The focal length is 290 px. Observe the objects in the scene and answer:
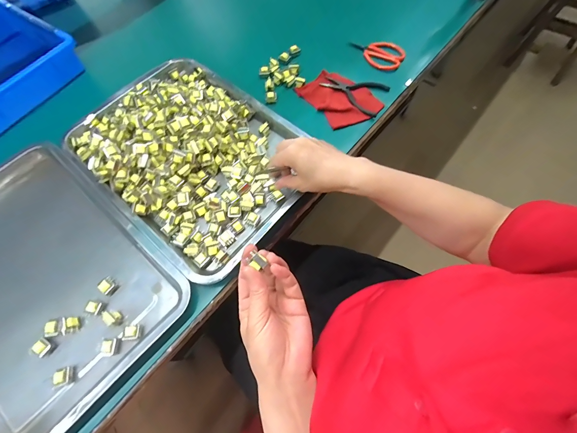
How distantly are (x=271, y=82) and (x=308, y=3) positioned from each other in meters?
0.717

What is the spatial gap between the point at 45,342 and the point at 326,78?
59.1 centimetres

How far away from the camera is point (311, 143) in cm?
36.9

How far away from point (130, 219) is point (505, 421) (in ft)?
1.464

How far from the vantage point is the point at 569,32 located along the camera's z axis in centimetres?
133.9

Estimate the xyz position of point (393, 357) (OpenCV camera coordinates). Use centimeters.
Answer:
(7.8, 10.5, 21.2)

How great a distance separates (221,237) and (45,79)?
442 mm

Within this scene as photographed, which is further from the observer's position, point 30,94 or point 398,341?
point 30,94

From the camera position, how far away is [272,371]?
26.9 cm

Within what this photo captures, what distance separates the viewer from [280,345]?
0.914 ft

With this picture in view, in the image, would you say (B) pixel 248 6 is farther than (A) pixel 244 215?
Yes

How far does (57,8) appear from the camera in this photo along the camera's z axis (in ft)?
2.133

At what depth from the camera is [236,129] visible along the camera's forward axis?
473mm

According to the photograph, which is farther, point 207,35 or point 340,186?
point 207,35

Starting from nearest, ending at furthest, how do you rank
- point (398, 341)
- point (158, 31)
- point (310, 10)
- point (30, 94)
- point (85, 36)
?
point (398, 341) → point (30, 94) → point (85, 36) → point (310, 10) → point (158, 31)

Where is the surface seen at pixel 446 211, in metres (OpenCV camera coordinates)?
(0.190, -0.006, 0.342)

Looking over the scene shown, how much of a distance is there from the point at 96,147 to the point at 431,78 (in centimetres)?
161.1

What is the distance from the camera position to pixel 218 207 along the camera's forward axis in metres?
0.420

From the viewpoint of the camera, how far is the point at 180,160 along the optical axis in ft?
1.366

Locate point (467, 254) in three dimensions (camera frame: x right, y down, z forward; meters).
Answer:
(0.237, 0.050, 0.378)

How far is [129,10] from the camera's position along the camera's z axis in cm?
111.3

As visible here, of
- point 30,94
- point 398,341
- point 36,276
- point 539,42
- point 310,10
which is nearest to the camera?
point 398,341

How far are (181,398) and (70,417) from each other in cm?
73.9
